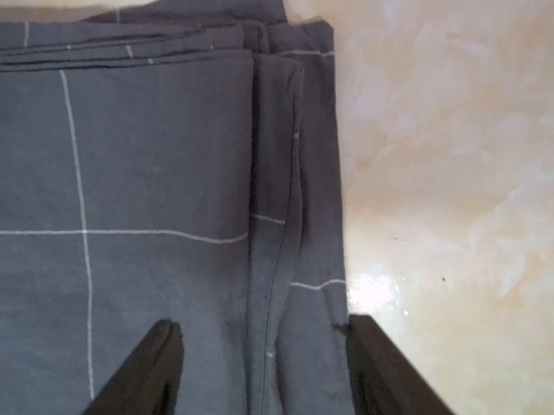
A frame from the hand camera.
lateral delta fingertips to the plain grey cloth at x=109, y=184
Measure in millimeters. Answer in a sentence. Laterally, the plain grey cloth lies away from the gripper tips by 63 millimetres to the left.
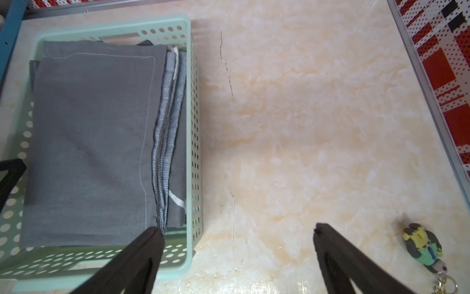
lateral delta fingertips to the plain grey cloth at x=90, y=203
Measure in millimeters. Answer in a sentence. Laterally, the plain grey cloth at x=90, y=203 lies away from the gripper tips by 174 millimetres to the left.
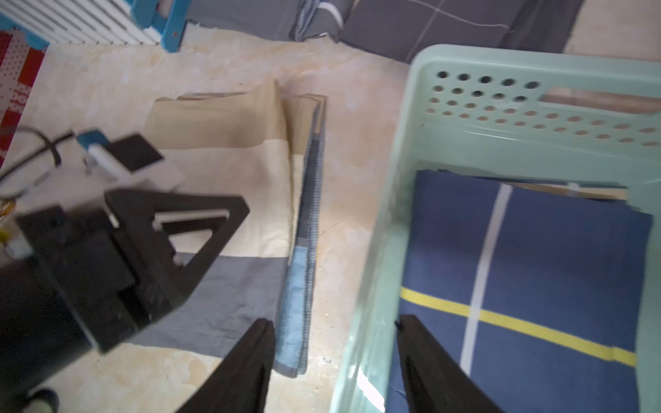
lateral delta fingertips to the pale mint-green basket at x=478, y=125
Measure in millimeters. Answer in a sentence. Laterally, the pale mint-green basket lies away from the gripper tips by 140 millimetres to the right.
